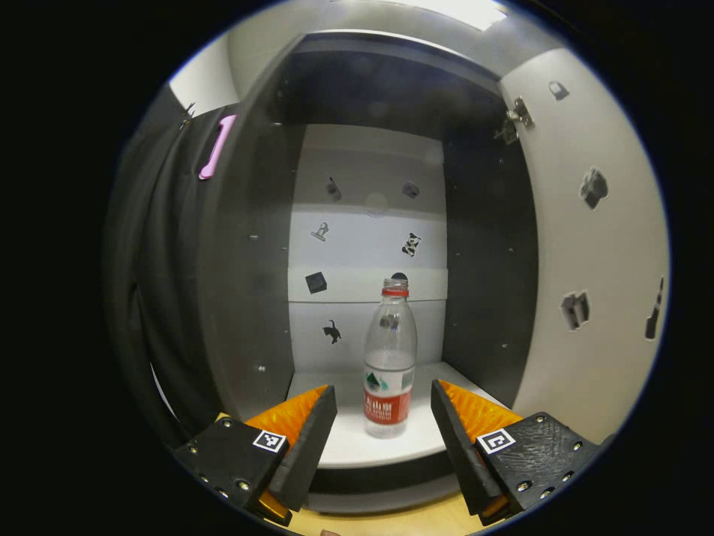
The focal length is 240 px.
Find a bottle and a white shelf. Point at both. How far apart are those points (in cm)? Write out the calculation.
Bottle: at (389, 358), depth ~ 23.4 cm
White shelf: at (355, 446), depth ~ 22.2 cm
Gap in the image plane ~ 15.5 cm
Depth gap = 23.4 - 22.2 = 1.2 cm
Straight-line distance = sqrt(gap in the image plane**2 + depth gap**2) = sqrt(15.5**2 + 1.2**2) = 15.5 cm
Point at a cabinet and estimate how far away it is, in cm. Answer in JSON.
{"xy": [246, 281], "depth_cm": 22.7}
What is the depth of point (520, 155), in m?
0.276
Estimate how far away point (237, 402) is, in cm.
15.5
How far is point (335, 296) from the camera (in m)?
0.475
